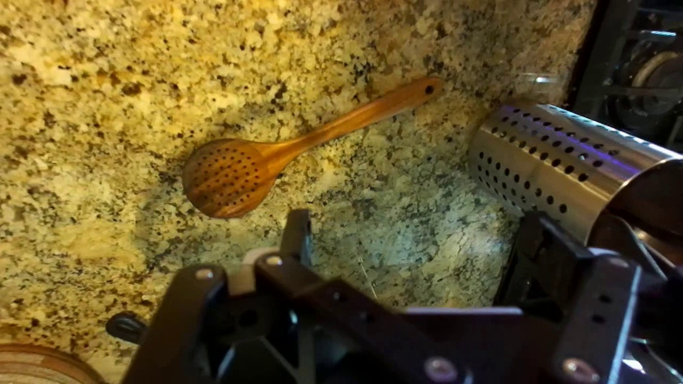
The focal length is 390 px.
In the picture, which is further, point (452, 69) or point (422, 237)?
point (422, 237)

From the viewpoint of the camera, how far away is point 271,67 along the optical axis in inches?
14.29

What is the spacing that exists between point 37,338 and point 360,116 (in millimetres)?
420

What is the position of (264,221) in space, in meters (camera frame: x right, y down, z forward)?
(-0.089, 0.031, 0.434)

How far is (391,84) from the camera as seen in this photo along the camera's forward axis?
0.40 m

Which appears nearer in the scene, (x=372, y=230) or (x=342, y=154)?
(x=342, y=154)

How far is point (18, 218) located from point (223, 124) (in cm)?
20.5

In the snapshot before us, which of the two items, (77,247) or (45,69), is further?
(77,247)

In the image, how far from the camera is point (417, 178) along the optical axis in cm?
46.7

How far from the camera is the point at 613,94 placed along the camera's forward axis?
489 mm

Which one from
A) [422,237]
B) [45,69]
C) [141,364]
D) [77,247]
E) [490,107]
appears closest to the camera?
[141,364]

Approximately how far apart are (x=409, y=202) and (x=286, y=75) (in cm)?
21.4

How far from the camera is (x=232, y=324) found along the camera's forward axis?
0.11m

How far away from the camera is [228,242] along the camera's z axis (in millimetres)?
433

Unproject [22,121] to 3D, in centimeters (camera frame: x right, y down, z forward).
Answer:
(-26.8, -6.0, 32.6)

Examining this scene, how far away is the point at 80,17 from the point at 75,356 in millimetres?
366

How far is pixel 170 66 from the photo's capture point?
339 millimetres

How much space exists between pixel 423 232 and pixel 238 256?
233 mm

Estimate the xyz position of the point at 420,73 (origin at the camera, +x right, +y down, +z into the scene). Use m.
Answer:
(0.079, -0.124, 0.408)

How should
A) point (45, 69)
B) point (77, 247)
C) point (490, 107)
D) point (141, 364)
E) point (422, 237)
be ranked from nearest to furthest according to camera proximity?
point (141, 364) < point (45, 69) < point (77, 247) < point (490, 107) < point (422, 237)

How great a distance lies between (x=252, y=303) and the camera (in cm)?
10.9

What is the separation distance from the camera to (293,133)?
0.40 metres

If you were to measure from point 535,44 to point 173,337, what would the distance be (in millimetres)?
468
